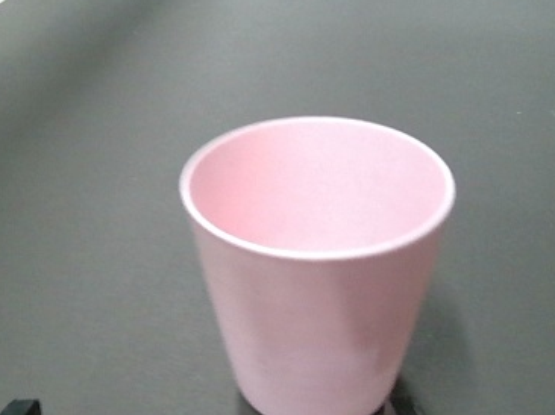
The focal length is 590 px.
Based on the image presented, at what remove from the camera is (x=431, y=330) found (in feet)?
0.748

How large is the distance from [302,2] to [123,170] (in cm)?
38.2

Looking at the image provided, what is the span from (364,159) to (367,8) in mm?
460

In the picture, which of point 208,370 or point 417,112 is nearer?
point 208,370

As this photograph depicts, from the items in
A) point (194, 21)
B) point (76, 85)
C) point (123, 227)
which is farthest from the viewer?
point (194, 21)

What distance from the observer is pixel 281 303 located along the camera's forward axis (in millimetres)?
151

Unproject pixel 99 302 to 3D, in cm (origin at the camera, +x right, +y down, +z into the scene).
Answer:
(-7.6, 4.0, 24.6)

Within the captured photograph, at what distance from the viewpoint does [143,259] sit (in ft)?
0.884

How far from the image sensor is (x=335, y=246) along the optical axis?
211 millimetres

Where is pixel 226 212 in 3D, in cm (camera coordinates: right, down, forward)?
(-1.7, 0.2, 19.0)

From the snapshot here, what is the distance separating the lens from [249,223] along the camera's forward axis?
0.653 ft

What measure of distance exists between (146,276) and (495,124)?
24.2 cm

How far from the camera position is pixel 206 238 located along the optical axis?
15.2cm

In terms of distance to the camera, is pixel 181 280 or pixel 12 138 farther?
pixel 12 138

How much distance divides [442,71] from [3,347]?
1.194 feet

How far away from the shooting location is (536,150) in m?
0.345

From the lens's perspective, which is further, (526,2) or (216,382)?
(526,2)

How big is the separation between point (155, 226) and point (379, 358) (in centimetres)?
15.5

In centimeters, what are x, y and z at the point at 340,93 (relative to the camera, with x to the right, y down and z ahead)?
(4.5, -8.2, 42.8)

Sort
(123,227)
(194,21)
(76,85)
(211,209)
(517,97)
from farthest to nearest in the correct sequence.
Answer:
(194,21), (76,85), (517,97), (123,227), (211,209)

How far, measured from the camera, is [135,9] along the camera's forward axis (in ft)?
2.127

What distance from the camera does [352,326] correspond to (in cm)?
15.5

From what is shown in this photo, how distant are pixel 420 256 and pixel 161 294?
5.28 inches
